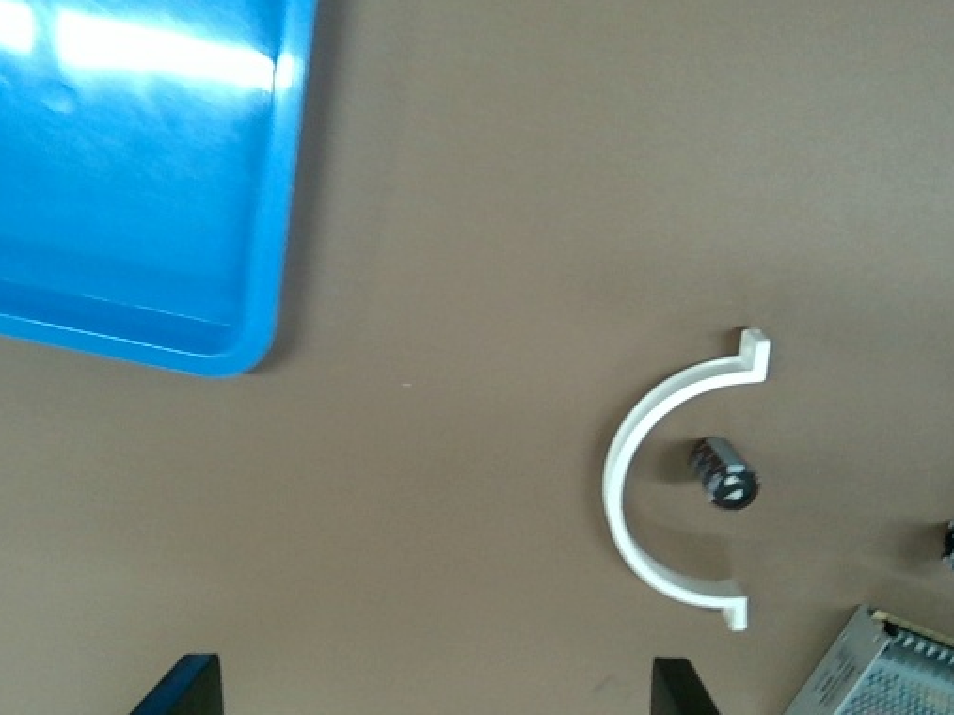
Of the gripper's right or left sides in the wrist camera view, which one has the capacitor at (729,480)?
Right

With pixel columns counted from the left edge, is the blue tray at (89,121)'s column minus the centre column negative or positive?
Negative

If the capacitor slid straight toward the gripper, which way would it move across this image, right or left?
Left

